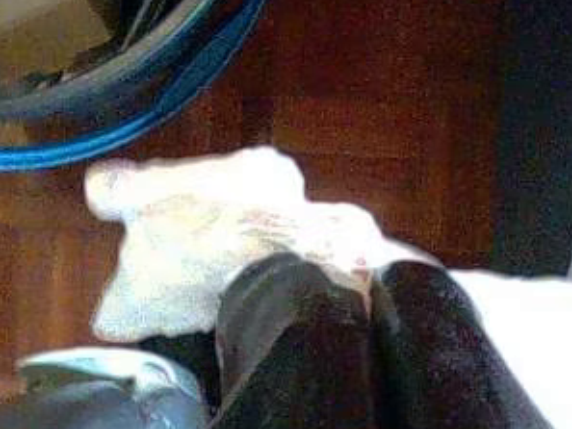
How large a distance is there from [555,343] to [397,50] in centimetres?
56.9

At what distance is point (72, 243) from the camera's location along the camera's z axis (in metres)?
0.637

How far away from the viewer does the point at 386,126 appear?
2.185 feet

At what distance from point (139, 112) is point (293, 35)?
0.695 ft

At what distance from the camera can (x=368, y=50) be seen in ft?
2.173

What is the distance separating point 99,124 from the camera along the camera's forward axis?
1.553 ft

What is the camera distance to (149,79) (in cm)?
44.8

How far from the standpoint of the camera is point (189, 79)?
18.98 inches

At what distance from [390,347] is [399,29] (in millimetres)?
619

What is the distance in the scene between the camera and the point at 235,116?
0.657m

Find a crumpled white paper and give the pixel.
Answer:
[191,231]

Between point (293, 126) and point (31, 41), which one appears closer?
point (31, 41)

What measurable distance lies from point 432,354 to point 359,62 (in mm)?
613

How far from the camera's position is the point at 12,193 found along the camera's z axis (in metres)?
0.635

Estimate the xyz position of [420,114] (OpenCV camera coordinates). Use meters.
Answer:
(0.116, -0.086, 0.667)

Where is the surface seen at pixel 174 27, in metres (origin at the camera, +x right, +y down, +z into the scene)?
(-0.056, -0.093, 0.396)
